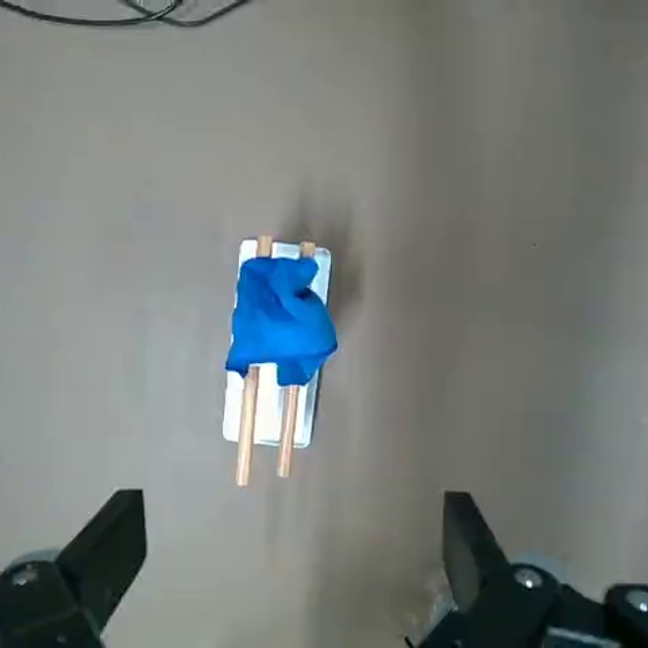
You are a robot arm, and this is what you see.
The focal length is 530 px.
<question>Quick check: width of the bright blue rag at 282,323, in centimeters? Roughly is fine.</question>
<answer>9 cm</answer>
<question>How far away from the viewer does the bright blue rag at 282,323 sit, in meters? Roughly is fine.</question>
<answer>It's 0.43 m away.</answer>
